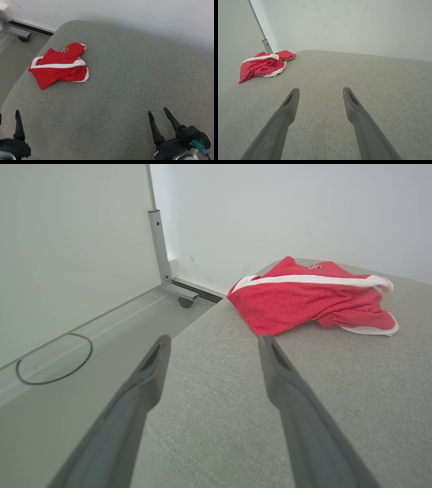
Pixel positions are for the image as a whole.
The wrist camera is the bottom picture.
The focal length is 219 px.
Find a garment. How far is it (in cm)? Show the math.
Position in the image: (310, 296)
Endpoints: (227, 296), (382, 296)
Span in the image = 382 - 227 = 155 px
Physical span ≈ 18.9 cm
Depth = focal length * physical span / span in the image = 219 * 18.9 / 155 = 26.7 cm
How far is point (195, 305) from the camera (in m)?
1.049
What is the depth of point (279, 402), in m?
0.081
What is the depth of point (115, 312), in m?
0.933
